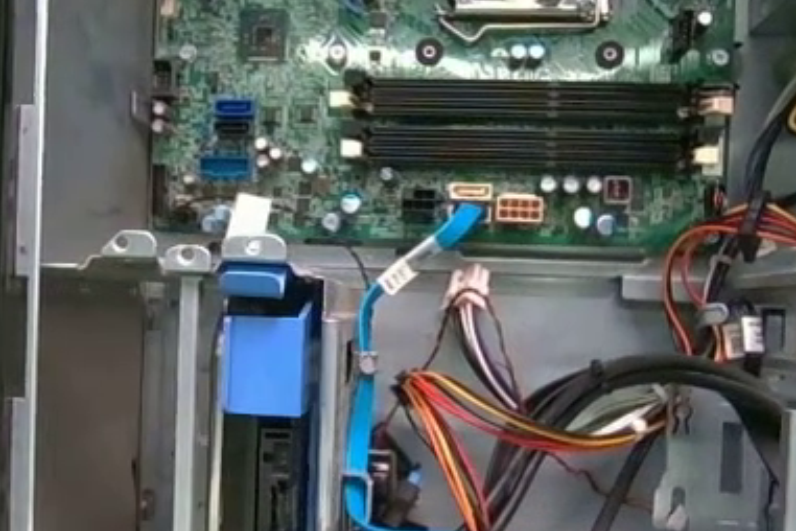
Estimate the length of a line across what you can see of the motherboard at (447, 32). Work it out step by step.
True size ≈ 24.7 cm
Endpoints: (157, 32), (734, 32)
Size in the image = 734 − 157 = 577 px
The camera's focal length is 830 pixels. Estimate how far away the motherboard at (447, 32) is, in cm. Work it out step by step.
Depth = focal length × true size ÷ size in the image = 830 × 24.7 ÷ 577 = 35.5 cm
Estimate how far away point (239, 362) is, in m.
0.223
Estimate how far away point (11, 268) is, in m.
0.217
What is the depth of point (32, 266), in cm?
21.8
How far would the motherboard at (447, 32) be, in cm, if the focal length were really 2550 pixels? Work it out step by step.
Depth = focal length × true size ÷ size in the image = 2550 × 24.7 ÷ 577 = 109.2 cm
